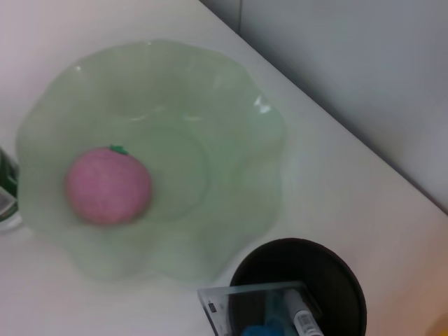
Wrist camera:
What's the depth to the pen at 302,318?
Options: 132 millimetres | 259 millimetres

259 millimetres

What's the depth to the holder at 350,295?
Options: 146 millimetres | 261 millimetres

261 millimetres

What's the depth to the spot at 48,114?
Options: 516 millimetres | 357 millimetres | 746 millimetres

357 millimetres

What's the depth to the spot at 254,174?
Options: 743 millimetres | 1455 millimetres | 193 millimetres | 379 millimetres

379 millimetres

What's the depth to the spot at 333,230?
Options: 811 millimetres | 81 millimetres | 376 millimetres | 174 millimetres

376 millimetres

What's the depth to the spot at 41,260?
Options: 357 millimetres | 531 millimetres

357 millimetres

